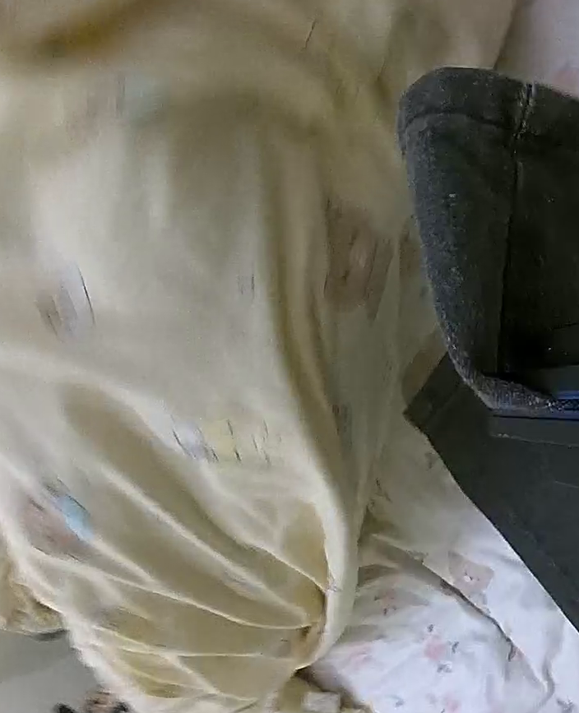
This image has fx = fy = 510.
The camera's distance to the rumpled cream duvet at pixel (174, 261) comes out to 19.5 centimeters.
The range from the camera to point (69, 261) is 19.5 centimeters.
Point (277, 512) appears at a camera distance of 25.6 centimeters.
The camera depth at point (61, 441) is 23.0 centimeters.
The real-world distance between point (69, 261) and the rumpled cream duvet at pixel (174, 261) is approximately 4.7 centimeters.
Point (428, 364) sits 33.3 centimeters from the camera.
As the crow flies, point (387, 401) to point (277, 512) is 9.4 centimeters.
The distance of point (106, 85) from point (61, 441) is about 16.2 centimeters.
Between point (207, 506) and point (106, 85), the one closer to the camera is point (106, 85).
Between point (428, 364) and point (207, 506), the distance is 17.4 centimeters.
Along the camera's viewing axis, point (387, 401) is 29.6 centimeters out.
